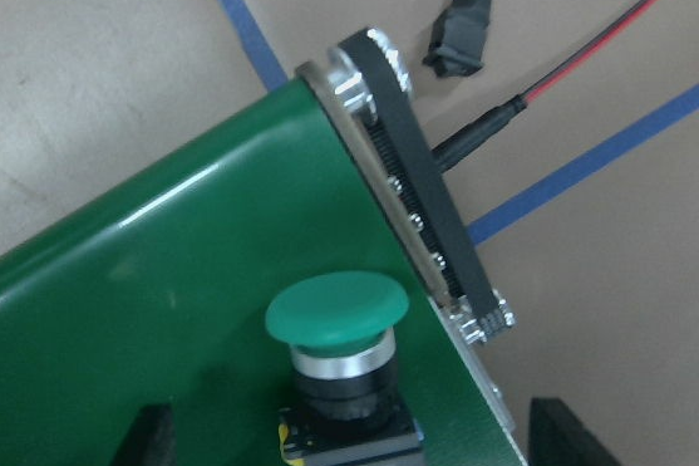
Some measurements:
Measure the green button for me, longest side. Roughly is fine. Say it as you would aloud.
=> Forty-one millimetres.
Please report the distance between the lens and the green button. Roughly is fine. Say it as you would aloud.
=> One hundred sixty-seven millimetres.
